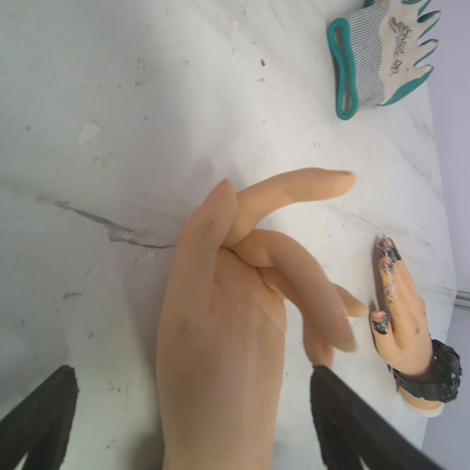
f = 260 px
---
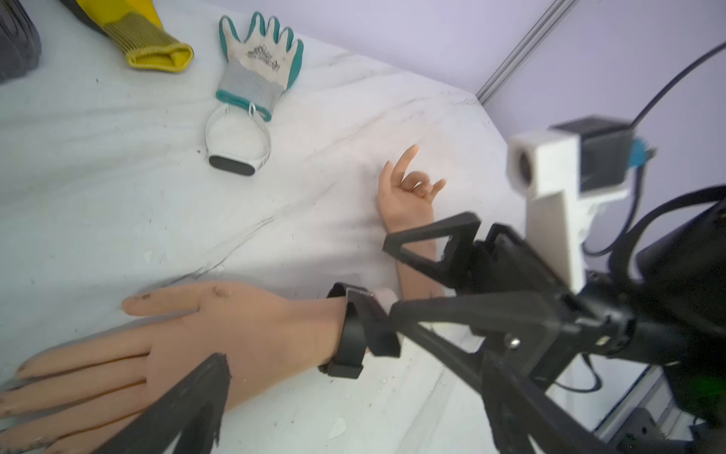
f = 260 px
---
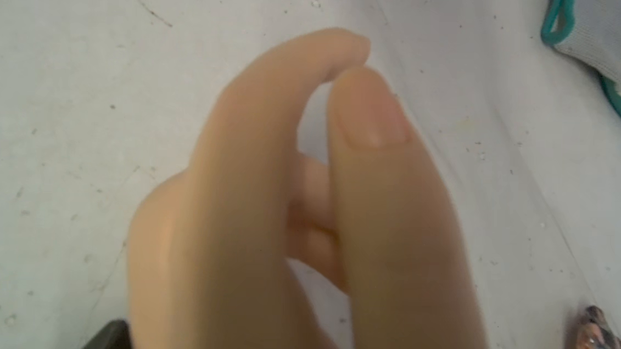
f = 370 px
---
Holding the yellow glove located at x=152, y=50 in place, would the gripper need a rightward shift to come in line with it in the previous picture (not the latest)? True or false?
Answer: False.
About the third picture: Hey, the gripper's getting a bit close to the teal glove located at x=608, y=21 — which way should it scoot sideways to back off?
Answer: Left.
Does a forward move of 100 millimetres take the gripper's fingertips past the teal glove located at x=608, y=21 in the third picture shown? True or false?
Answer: False.
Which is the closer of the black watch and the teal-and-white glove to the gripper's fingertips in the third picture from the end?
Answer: The teal-and-white glove.
